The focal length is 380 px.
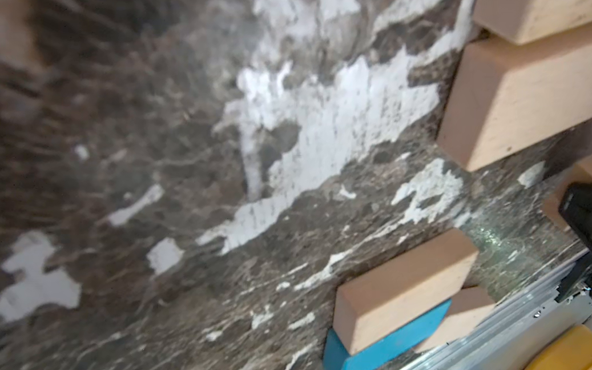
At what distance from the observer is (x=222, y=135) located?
0.253ft

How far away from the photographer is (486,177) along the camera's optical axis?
14.4cm

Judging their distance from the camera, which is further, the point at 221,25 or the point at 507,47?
the point at 507,47

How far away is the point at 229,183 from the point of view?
0.280ft

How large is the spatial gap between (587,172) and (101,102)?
0.573ft

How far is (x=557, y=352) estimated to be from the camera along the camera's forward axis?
65.9 centimetres

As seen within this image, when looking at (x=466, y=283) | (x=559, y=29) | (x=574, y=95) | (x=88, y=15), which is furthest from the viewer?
(x=466, y=283)

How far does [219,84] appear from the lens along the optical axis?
7.1 cm

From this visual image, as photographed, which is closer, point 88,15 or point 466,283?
point 88,15

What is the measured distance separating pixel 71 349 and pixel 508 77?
11.8cm

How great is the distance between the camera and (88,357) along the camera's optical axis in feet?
0.317

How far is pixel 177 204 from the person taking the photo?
0.082m

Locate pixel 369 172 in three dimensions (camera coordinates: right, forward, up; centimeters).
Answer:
(2.1, 10.7, 0.3)

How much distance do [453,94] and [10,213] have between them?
99mm

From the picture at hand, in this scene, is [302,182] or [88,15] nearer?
[88,15]

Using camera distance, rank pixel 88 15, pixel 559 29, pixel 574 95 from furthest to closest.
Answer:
pixel 574 95 → pixel 559 29 → pixel 88 15

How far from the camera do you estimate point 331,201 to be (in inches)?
4.20

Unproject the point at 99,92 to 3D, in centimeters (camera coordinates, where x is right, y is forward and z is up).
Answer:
(-3.0, 6.2, 1.3)

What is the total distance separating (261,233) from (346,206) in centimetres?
2.7

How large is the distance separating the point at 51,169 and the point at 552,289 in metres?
0.436

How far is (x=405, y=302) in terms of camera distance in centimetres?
14.1

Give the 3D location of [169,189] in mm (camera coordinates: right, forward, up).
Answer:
(-25, 79, -1)

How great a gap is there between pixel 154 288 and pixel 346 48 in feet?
0.221
